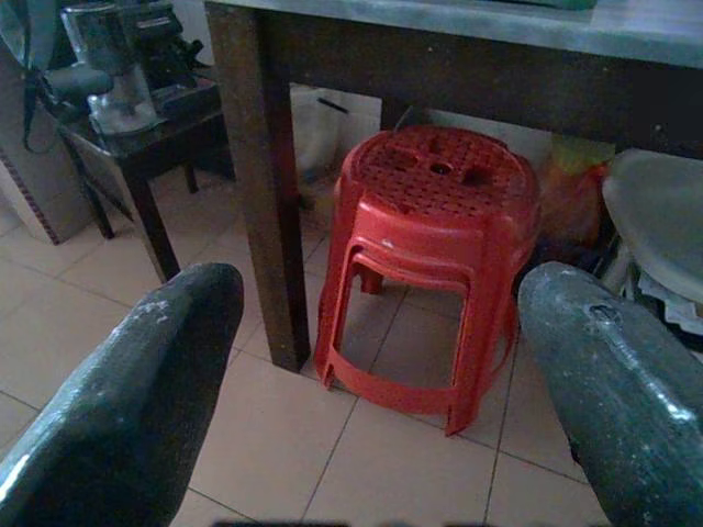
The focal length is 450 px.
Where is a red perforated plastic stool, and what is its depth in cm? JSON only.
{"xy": [435, 209], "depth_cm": 57.7}
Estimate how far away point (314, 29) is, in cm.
43.6
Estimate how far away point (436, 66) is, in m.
0.414
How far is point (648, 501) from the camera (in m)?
0.061
